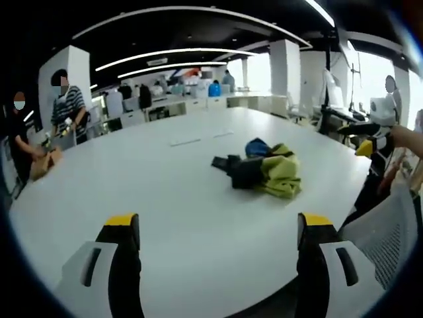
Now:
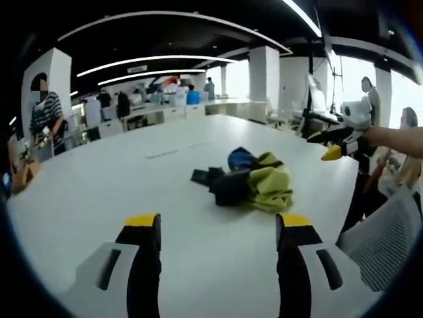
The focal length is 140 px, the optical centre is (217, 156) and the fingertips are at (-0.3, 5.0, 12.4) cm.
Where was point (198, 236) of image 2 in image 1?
[214, 214]
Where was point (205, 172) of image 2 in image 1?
[224, 159]
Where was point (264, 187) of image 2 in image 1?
[274, 173]
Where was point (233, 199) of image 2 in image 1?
[248, 182]
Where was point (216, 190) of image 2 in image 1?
[233, 175]
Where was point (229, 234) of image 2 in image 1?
[243, 215]
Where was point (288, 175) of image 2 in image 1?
[297, 164]
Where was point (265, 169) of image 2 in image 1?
[276, 158]
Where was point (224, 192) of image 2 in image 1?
[240, 177]
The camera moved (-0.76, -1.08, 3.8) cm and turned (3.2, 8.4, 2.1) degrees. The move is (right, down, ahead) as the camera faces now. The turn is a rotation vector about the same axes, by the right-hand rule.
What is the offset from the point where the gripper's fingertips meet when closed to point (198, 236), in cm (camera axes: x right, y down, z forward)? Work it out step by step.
Match in image 1: (214, 214)
Lens distortion: too large to triangulate
Depth by eye: about 22.4 cm
Right of the camera: about -3.4 cm
Down from the camera: about 14.4 cm
Offset = (right, down, depth) - fingertips = (-3.4, 14.4, 22.4) - (-0.3, 5.0, 12.4) = (-3.1, 9.4, 10.0) cm
Between the fingers? no
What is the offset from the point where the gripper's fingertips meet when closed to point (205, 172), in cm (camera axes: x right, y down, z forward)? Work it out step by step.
Match in image 1: (224, 159)
Lens distortion: small
Corrected for the turn = (224, 159) rotated by (-3.2, -8.4, -2.1) degrees = (204, 167)
Parallax in y = 167 - 172 = -5 px, too small to triangulate
Depth by eye: about 39.2 cm
Right of the camera = (x - centre x) * depth / focal length = (205 - 217) * 39.2 / 140 = -3.4 cm
Down from the camera = (y - centre y) * depth / focal length = (172 - 156) * 39.2 / 140 = 4.5 cm
Offset = (right, down, depth) - fingertips = (-3.4, 4.5, 39.2) - (-0.3, 5.0, 12.4) = (-3.1, -0.5, 26.8) cm
Between the fingers? no
